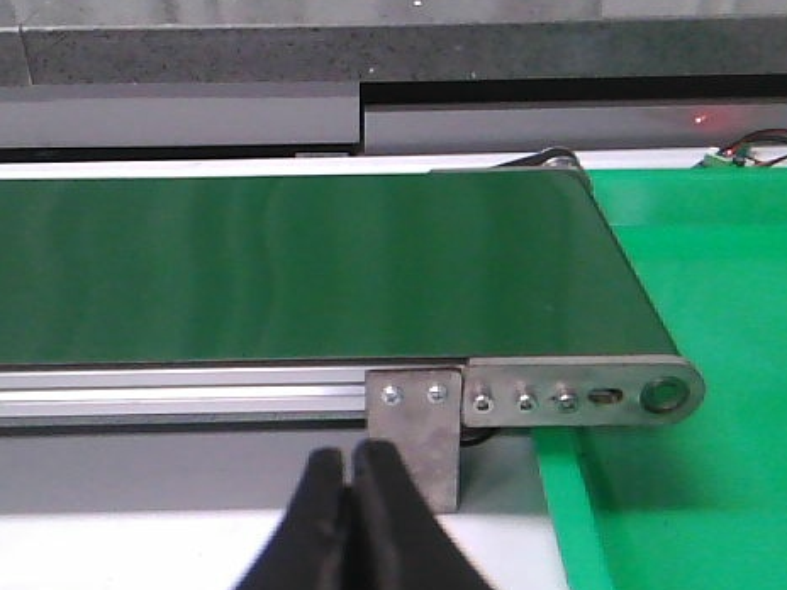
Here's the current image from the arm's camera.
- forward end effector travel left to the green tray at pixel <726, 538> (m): 0.156
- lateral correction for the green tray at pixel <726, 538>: right
